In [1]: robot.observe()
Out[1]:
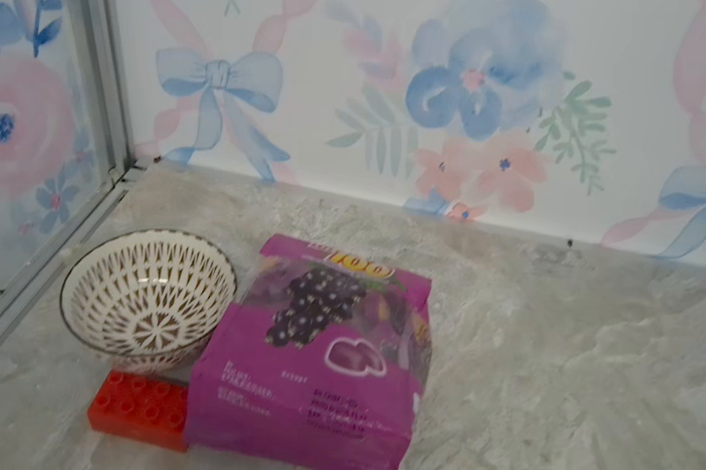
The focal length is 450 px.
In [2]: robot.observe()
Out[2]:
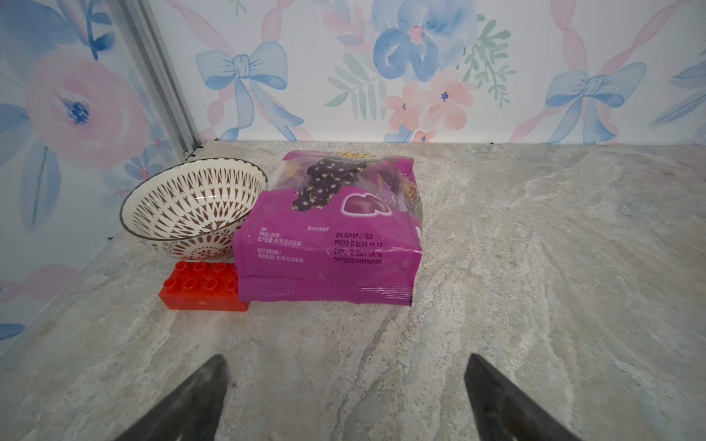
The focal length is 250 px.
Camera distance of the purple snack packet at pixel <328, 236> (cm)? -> About 16.8 cm
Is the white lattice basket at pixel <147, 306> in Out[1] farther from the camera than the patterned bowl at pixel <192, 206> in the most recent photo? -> Yes
